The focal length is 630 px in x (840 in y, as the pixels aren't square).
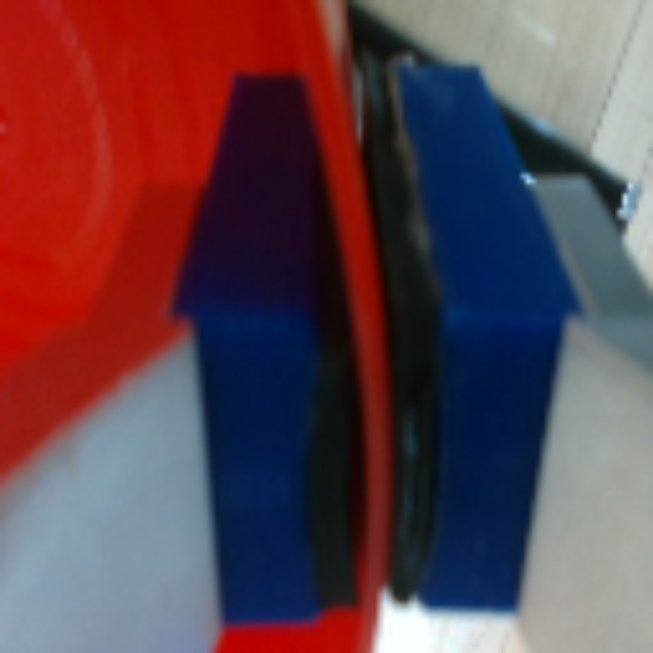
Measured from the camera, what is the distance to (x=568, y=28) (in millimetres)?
301

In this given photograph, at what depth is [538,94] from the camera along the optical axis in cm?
30.8

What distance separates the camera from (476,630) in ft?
1.20

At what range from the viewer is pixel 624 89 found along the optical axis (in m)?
0.31

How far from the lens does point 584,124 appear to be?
0.31 m

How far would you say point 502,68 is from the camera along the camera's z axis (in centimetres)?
30.7

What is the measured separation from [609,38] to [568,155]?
1.74 inches

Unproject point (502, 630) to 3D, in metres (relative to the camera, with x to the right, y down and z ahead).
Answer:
(0.101, 0.131, 0.365)

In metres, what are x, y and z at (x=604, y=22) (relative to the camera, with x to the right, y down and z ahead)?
(0.131, -0.107, 0.300)

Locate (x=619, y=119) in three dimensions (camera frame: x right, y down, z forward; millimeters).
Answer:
(142, -75, 309)

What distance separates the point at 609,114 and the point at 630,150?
1.7cm

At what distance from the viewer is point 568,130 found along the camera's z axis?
0.31m

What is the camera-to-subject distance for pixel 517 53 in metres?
0.30

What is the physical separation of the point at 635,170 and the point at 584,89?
0.132 ft

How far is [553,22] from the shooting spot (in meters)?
0.30
